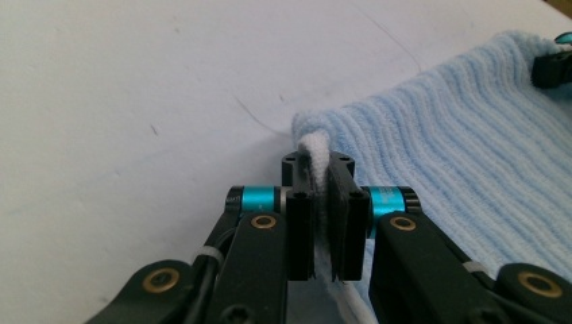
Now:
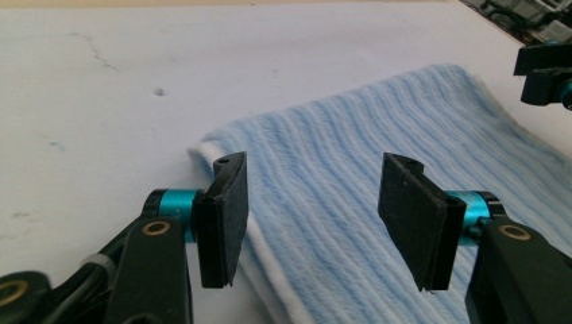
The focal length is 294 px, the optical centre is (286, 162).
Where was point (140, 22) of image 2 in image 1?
out of view
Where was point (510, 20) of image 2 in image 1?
out of view
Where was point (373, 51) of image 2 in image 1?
out of view
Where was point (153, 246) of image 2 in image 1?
on the gripper
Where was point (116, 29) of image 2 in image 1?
out of view
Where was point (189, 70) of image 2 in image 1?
out of view
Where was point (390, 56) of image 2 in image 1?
out of view
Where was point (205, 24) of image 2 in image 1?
out of view
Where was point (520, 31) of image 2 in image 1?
out of view
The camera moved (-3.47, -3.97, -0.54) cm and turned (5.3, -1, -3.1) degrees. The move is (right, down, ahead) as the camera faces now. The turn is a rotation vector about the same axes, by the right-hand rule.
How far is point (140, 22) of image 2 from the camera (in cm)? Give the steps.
In image 1: out of view, so can't triangulate
Depth: about 20.8 cm
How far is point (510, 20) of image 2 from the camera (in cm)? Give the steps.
In image 1: out of view, so can't triangulate
Depth: about 283.4 cm
